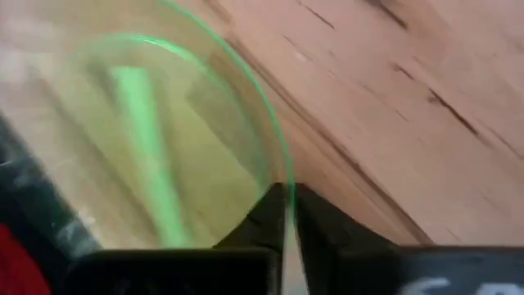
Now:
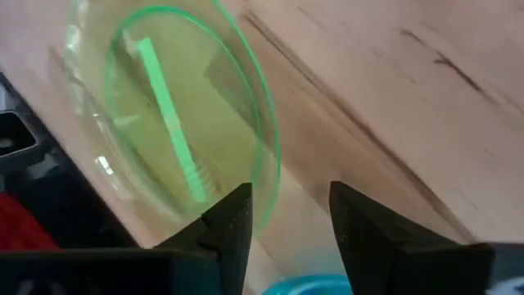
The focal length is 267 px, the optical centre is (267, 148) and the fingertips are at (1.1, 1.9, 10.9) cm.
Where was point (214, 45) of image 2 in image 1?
[194, 70]
